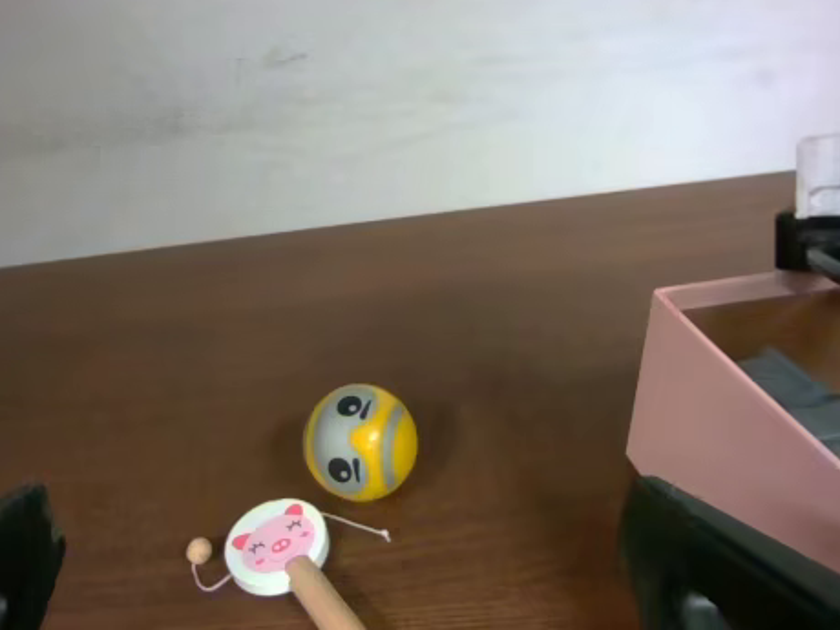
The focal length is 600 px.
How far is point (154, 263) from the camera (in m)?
0.61
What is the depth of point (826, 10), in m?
0.54
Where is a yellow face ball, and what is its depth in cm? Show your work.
Location: (362, 428)
Endpoints: (320, 483), (400, 402)
Size in pixels = √((400 − 320)² + (483 − 402)²) = 114 px
Real size ≈ 5.5 cm
Depth = focal length × real size / size in pixels = 600 × 5.5 / 114 = 28.9 cm
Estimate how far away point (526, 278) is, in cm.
49.0
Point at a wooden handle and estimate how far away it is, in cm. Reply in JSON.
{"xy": [316, 594], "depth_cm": 25.5}
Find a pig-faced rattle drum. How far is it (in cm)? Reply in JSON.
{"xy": [276, 541], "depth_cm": 28.3}
